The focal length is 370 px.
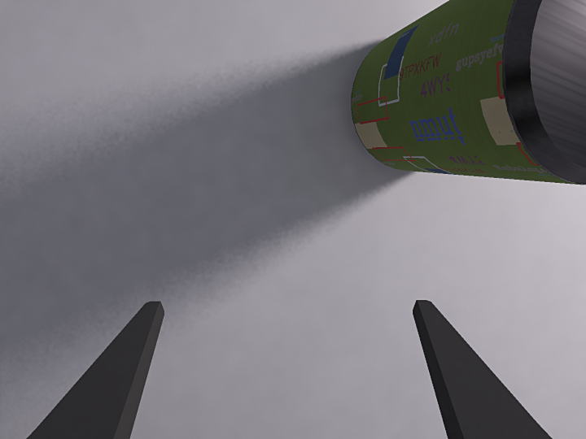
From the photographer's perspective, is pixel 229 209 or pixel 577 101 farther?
pixel 229 209

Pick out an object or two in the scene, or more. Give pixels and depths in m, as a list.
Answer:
- can (480, 92): 0.108 m

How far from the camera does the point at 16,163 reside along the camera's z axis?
165mm

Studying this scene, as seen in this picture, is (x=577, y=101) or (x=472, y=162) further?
(x=472, y=162)

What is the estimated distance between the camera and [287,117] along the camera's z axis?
7.55 inches

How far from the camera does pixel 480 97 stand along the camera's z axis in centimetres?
10.9

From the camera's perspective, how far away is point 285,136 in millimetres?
193

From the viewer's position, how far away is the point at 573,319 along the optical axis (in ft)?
0.885

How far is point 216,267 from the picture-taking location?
19.6 centimetres

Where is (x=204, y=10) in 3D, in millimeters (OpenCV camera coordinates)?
(-42, -98, 173)

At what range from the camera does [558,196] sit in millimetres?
246

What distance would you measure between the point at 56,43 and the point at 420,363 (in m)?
0.266

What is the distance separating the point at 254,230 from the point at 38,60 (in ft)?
0.404

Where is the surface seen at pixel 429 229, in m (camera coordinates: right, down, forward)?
(0.083, 0.006, 0.225)

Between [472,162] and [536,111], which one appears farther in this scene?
[472,162]

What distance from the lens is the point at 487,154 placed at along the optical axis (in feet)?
0.400

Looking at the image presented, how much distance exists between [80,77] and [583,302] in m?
0.348

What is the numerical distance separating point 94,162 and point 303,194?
0.104m
